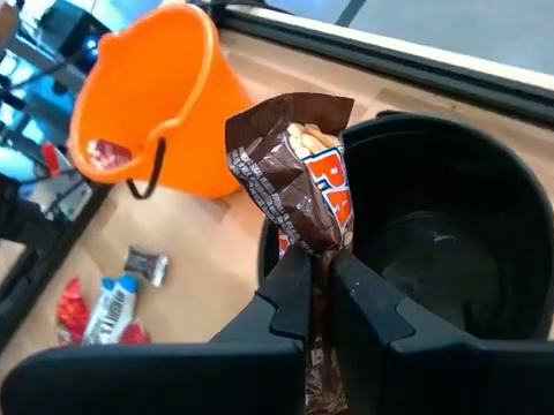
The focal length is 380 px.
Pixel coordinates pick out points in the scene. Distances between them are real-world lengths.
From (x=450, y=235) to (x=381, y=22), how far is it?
1.44 meters

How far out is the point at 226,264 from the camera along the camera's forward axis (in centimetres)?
37.7

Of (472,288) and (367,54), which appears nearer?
(472,288)

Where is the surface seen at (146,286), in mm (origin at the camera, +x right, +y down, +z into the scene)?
(-146, 88, 426)

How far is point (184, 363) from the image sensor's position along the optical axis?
0.04m

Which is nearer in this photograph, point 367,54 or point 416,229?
point 416,229

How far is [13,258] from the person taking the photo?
1.949 feet

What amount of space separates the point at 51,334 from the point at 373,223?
44.2cm

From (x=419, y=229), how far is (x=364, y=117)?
12.7 cm

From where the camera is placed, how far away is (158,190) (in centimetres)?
47.0

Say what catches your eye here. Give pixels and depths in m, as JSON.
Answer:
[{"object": "wrapper", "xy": [312, 236], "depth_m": 0.097}, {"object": "black bucket", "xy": [443, 253], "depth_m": 0.261}, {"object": "dark brown wrapped candy", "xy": [301, 161], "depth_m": 0.095}]

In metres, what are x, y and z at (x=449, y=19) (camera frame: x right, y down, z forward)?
(0.614, -0.672, 1.295)

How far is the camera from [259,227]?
0.37 metres

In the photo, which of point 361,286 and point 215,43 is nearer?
point 361,286

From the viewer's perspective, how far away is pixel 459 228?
25.8cm

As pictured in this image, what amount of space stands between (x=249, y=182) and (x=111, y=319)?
0.38 m

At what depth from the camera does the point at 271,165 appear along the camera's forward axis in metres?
0.10

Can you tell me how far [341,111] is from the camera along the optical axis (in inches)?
4.15
